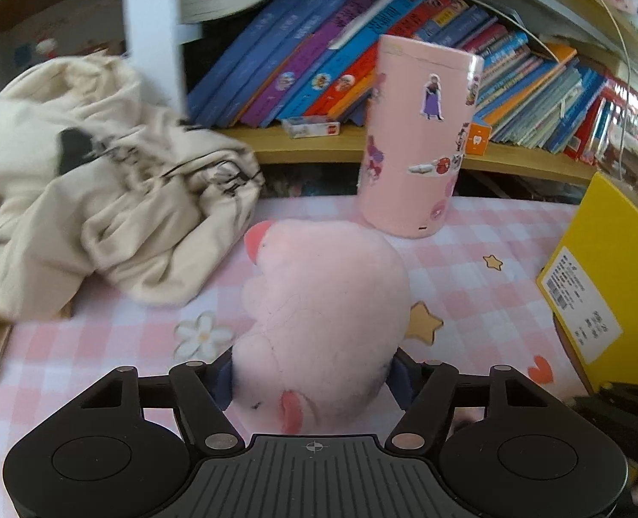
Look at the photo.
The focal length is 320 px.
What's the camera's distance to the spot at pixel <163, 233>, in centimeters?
20.2 cm
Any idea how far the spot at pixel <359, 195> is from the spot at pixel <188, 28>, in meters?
0.229 m
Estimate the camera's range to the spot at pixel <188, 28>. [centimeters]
22.0 cm
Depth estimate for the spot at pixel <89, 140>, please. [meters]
0.158 m
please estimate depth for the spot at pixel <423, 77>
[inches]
7.1 in
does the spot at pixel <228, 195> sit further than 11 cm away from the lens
yes
